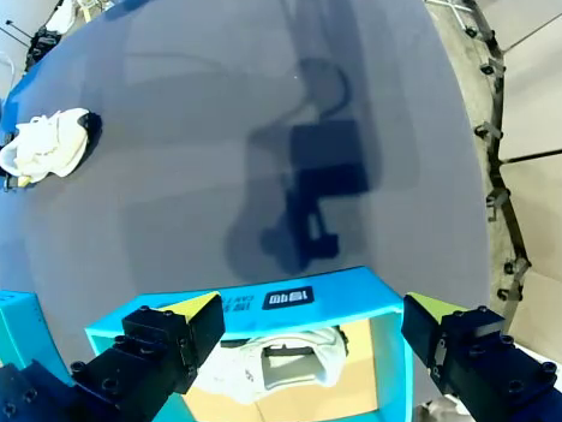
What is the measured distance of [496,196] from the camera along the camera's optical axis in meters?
0.980

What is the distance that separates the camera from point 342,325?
0.337m

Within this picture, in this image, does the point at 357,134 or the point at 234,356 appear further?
the point at 357,134

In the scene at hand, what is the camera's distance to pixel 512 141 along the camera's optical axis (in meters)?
0.828

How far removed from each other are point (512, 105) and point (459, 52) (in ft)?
1.556

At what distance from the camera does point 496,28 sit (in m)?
0.832

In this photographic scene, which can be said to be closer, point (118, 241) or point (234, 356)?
point (234, 356)

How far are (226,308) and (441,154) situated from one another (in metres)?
0.371

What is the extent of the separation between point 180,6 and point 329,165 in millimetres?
429

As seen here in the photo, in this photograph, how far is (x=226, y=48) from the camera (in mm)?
344

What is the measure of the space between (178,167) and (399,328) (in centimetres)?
35.1

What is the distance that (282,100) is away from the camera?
34.1 centimetres

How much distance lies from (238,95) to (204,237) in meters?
0.211

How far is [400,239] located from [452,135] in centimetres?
19.2

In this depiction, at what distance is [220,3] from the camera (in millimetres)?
342

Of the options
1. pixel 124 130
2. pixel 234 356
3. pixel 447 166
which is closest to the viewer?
pixel 234 356

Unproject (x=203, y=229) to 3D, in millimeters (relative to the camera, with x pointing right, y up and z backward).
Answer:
(-111, -26, -352)

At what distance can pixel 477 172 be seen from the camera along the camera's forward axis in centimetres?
32.4

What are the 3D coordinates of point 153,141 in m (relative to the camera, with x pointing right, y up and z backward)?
(-0.205, 0.106, -0.354)

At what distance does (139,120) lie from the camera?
35.5cm

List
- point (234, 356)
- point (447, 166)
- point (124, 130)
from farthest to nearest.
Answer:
point (124, 130)
point (447, 166)
point (234, 356)

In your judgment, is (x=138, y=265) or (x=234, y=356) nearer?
(x=234, y=356)

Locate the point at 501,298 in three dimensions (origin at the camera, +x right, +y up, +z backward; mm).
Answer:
(1314, -568, -1044)
